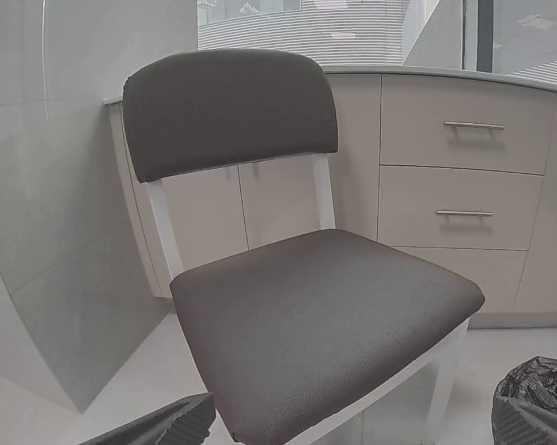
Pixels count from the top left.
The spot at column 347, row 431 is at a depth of 58.7 centimeters.
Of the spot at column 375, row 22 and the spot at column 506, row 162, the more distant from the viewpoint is the spot at column 375, row 22.
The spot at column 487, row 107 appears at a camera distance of 58.1 centimeters.
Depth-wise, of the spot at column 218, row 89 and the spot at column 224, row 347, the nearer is the spot at column 224, row 347.
